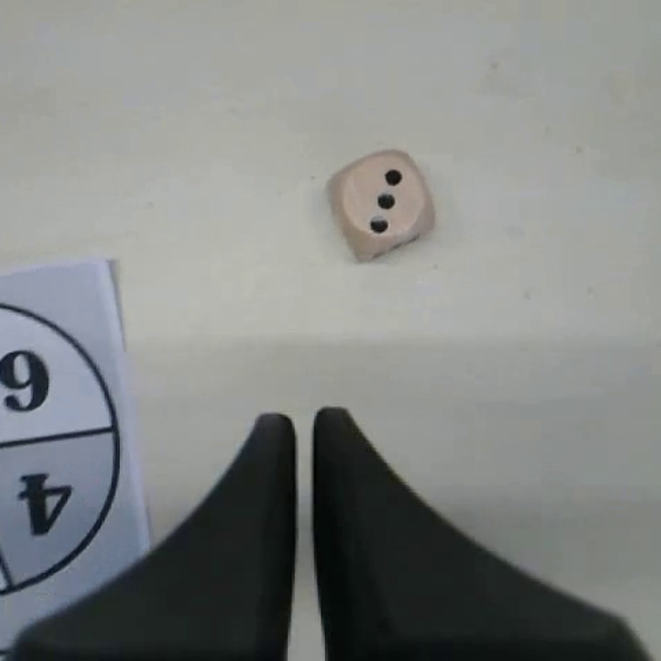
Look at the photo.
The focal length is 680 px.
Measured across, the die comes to 3.0 cm.
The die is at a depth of 21.7 cm.
